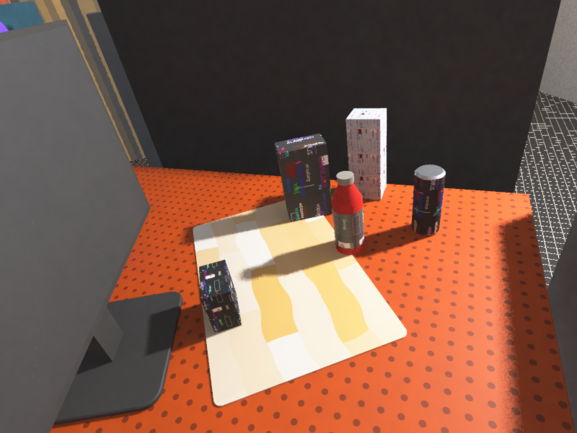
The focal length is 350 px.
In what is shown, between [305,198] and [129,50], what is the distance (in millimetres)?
921

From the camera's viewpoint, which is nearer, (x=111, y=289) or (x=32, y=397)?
(x=32, y=397)

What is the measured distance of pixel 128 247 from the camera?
0.645m

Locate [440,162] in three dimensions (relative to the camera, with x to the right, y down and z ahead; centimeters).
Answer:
(44.1, -15.8, 102.2)

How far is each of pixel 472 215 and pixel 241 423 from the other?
1.919 ft

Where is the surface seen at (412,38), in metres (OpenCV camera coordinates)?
(0.307, -0.441, 0.871)

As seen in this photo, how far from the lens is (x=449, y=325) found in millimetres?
526

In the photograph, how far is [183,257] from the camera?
0.760 metres

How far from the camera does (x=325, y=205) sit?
0.790 metres

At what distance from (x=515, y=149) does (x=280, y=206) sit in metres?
0.638

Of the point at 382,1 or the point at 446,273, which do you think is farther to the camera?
the point at 382,1

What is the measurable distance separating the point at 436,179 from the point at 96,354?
628mm

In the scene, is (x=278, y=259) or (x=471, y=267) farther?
(x=278, y=259)

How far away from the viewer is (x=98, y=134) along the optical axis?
60.9 cm

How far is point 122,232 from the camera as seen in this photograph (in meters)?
0.635

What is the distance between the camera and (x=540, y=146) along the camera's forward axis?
2.276 metres

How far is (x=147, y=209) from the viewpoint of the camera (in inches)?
29.95

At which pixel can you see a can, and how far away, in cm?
(428,199), 64.7 cm

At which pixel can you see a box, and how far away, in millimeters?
[368, 150], 764 millimeters
